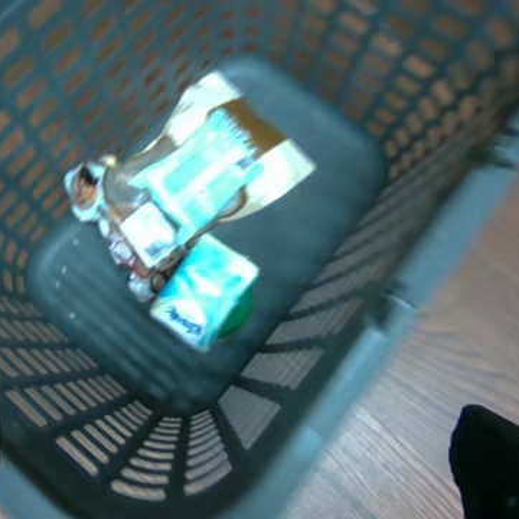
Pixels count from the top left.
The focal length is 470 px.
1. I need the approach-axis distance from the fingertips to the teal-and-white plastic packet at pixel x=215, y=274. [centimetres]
Still 23.8 cm.
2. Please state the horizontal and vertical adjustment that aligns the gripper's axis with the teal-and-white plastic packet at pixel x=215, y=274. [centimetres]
Move the gripper 0.3 cm left and 9.1 cm down.
